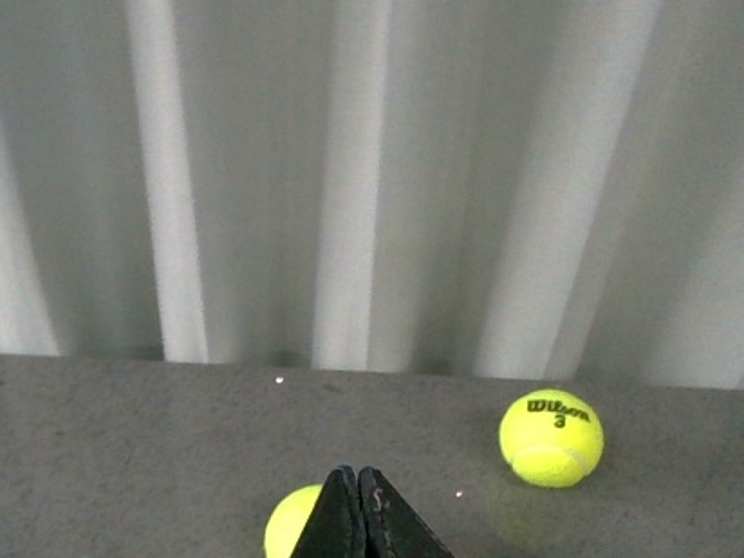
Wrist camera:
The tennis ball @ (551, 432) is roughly 67 millimetres across.
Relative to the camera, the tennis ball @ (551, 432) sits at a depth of 490 millimetres.
